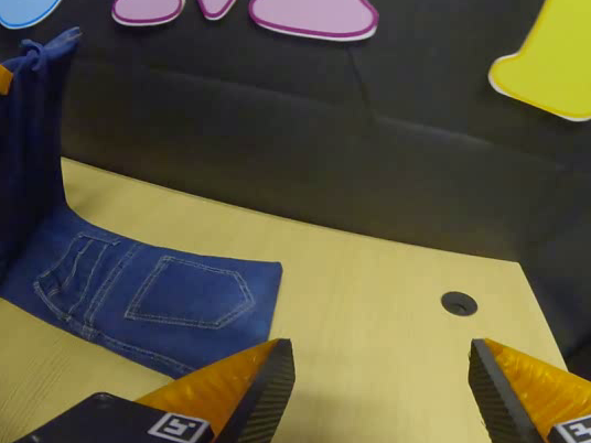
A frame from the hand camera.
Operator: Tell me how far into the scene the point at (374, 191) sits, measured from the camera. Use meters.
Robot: 0.482 m
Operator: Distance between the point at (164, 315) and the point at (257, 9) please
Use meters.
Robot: 0.393 m
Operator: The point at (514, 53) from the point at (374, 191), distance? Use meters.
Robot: 0.280 m
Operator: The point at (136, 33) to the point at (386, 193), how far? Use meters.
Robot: 0.446 m
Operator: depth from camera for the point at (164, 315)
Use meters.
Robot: 0.347 m
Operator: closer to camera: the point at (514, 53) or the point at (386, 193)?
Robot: The point at (514, 53)
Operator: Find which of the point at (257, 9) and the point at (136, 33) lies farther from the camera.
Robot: The point at (136, 33)
